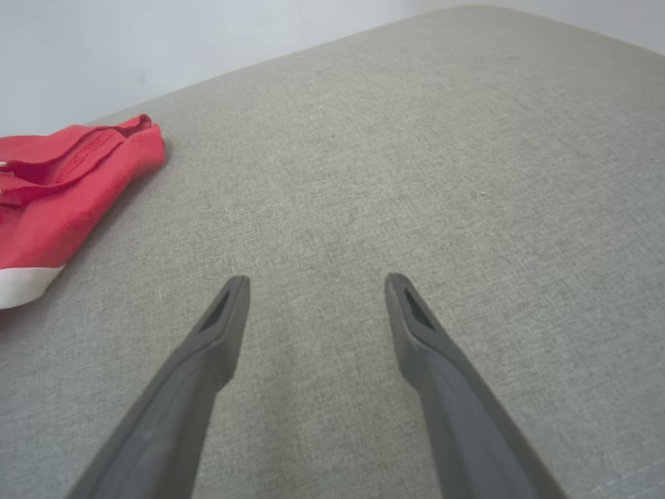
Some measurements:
- lens-to-spot at (503, 246) distance: 15.5cm
- deeper of the spot at (275, 98) and the spot at (373, 248): The spot at (275, 98)
- camera range gap the spot at (445, 98) over the spot at (595, 292): 10.2cm
- measured depth of the spot at (463, 20): 36.7cm
